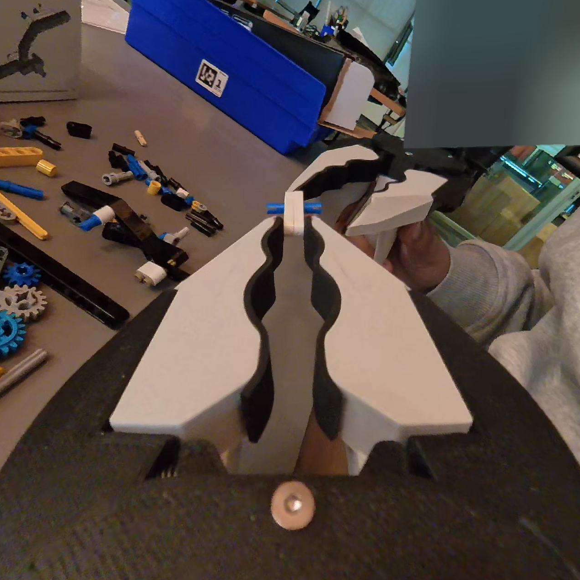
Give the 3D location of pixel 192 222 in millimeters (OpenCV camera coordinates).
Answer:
(-69, -50, 260)

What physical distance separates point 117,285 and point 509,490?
0.185 m

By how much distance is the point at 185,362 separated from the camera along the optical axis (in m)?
0.078

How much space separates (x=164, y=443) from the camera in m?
0.065

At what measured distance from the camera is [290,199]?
155 millimetres

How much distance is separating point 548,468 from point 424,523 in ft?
0.082

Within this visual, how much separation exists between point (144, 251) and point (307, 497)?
171 mm

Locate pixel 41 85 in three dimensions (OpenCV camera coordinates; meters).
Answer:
(-0.184, -0.153, 0.262)

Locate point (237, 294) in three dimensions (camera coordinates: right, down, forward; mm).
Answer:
(-13, 0, 94)

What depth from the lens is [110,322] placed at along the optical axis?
17.2 cm

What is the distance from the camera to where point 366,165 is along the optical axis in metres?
0.234

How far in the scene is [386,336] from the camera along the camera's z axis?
0.271ft

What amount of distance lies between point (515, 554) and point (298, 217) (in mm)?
118

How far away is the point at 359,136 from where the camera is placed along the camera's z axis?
0.516 m

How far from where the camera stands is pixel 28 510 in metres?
0.057

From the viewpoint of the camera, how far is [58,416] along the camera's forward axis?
6.9 centimetres
